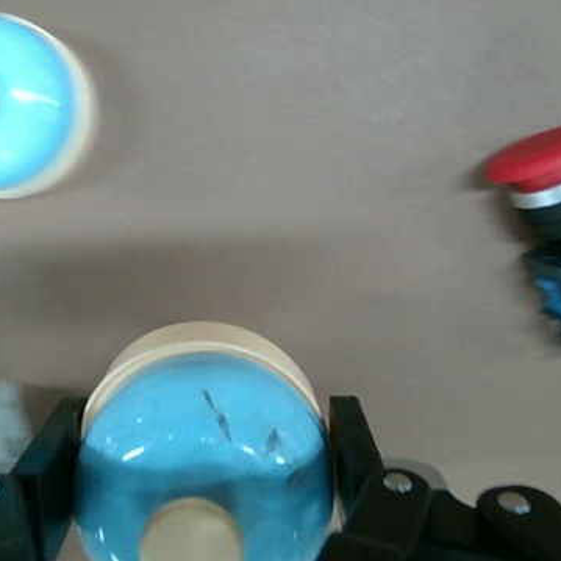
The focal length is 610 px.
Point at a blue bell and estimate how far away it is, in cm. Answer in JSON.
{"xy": [203, 466], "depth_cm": 12.1}
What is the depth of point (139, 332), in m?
0.227
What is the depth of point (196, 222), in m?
0.225
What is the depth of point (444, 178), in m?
0.224
